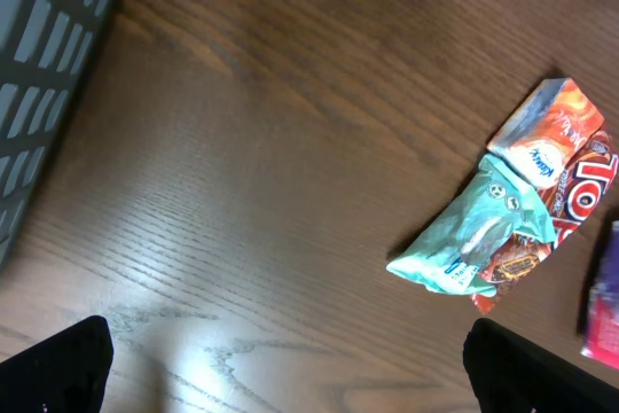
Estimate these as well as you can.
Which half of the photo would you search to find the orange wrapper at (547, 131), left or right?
right

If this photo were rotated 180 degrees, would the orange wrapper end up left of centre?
yes

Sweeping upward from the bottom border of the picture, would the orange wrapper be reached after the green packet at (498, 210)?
yes

